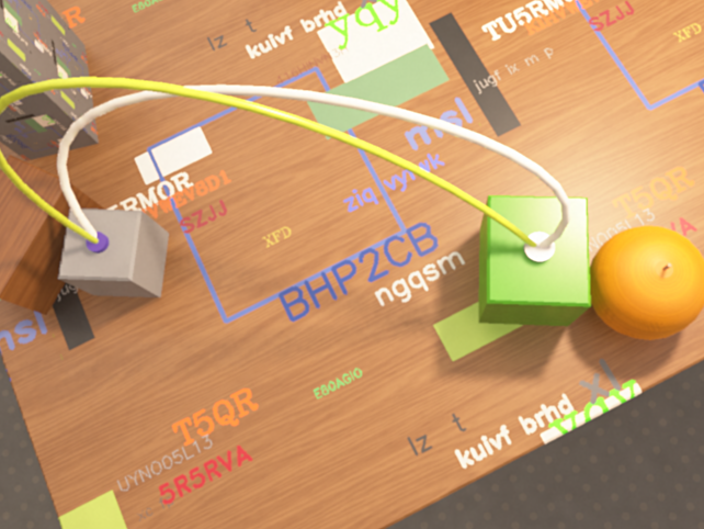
<question>I want to know how far the block @ (16,239) is from the point at (681,480). [cm] Return JSON.</question>
<answer>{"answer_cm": 126.8}</answer>
<question>Looking at this photo, what's the depth of the block @ (16,239) (cm)? Return JSON.</question>
<answer>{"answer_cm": 50.7}</answer>
<question>If you measured straight from the point at (92,112) to the point at (80,141) with a ruler, what would you get (cm)? Return JSON.</question>
<answer>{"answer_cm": 15.1}</answer>
<question>How far is the point at (42,232) to the point at (638,289) (cm)? Return JSON.</question>
<answer>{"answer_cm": 42.7}</answer>
<question>Work out how far the point at (597,261) is from the camera's viewpoint. [cm] Return JSON.</question>
<answer>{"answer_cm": 47.6}</answer>
<question>I'm wondering how far the point at (597,261) is from the point at (690,316). [cm] Return JSON.</question>
<answer>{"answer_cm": 7.1}</answer>
<question>Is the point at (690,316) farther from the camera than the point at (80,141)? Return JSON.</question>
<answer>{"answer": false}</answer>
<question>is the point at (42,232) behind the point at (638,289) depth-wise
Return JSON.</question>
<answer>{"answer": true}</answer>
